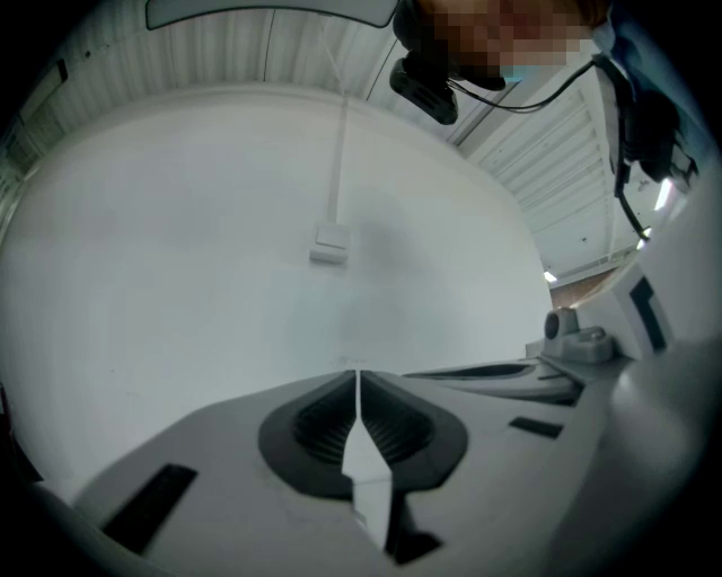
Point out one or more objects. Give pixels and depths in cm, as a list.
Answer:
- thin conduit (337,169): 49.5 cm

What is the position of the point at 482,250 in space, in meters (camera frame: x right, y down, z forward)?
(0.557, -0.171, 0.676)

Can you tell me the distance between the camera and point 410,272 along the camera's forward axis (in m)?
0.479

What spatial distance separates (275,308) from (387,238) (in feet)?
1.151

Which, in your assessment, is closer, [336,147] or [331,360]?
[331,360]

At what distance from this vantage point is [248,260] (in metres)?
0.334

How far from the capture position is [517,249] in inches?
35.51

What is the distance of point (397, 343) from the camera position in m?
0.406

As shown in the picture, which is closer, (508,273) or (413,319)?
(413,319)

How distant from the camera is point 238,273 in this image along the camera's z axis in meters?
0.320

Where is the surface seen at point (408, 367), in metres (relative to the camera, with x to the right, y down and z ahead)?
(0.121, 0.203, 0.398)

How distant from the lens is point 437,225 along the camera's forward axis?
1.937 ft

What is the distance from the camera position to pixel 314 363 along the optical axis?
328 mm

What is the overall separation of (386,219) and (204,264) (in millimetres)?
498

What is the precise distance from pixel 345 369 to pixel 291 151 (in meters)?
0.674

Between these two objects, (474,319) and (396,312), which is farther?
(474,319)

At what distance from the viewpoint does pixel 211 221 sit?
0.320 m

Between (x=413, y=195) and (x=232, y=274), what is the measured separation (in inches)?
25.31
